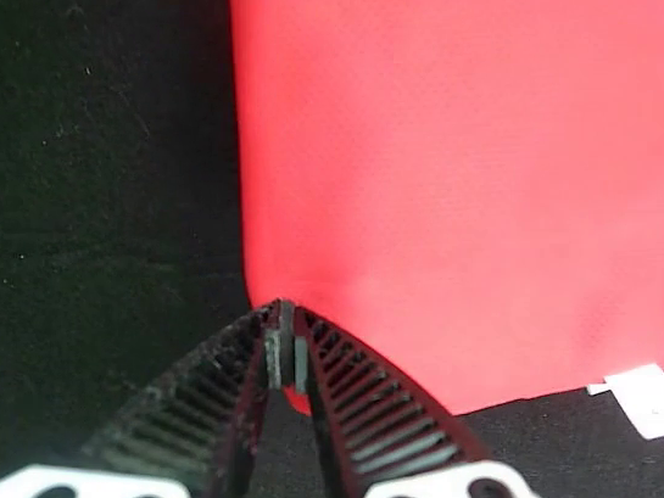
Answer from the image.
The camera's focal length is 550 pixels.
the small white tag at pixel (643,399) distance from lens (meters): 0.225
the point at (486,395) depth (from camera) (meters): 0.200
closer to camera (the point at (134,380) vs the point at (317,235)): point at (317,235)
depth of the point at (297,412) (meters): 0.219
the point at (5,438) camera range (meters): 0.219
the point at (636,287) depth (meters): 0.195
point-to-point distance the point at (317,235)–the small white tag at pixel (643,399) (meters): 0.151
